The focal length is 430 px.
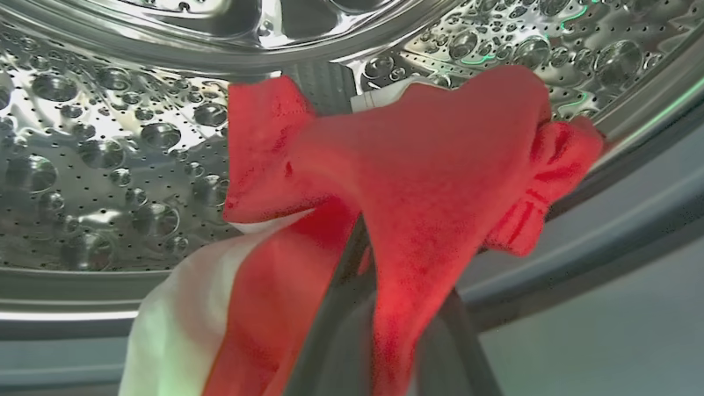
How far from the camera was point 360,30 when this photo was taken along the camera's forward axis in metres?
0.348

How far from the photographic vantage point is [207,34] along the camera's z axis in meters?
0.358

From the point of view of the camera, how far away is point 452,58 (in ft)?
1.041

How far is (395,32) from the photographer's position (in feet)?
1.121

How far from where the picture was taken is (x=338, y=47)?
354 mm

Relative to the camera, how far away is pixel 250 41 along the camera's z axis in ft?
1.184
